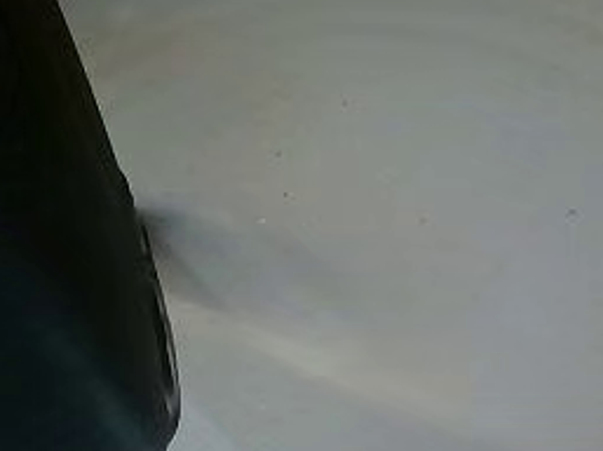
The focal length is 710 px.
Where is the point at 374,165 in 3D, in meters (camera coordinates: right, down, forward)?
(0.013, -0.011, 0.141)

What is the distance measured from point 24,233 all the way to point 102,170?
21 mm

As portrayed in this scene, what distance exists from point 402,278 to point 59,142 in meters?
0.091

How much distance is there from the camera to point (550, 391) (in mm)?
159

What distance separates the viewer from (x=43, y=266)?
7.6 centimetres

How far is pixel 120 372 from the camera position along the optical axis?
0.097 m

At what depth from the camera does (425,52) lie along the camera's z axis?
13.6 centimetres

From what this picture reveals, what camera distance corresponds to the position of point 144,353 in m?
0.104

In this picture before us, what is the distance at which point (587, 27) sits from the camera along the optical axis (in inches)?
5.00

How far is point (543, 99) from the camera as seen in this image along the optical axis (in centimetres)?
13.4

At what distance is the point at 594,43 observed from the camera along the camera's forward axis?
0.128m

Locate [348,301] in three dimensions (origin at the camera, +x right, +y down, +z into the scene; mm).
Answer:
(9, 16, 154)

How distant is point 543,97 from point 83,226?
0.287ft

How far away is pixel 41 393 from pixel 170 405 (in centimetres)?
4.3

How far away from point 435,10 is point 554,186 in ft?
0.126

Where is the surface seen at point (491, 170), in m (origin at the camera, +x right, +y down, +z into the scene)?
(0.034, -0.010, 0.140)

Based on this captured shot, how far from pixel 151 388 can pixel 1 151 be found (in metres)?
0.058

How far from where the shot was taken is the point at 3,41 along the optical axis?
0.210 ft
